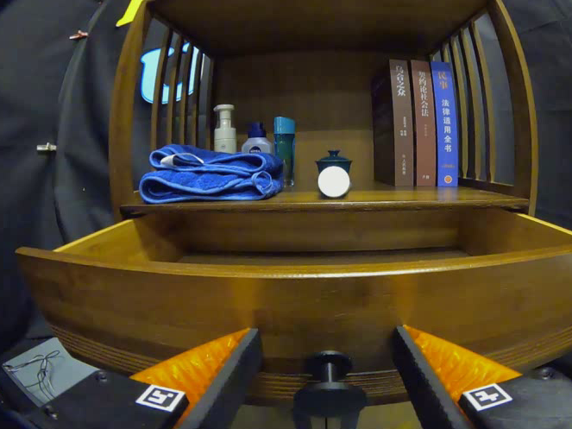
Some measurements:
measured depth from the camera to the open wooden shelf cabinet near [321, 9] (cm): 37.4
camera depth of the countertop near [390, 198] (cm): 31.1
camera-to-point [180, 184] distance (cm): 34.1
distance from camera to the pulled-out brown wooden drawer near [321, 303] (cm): 13.9
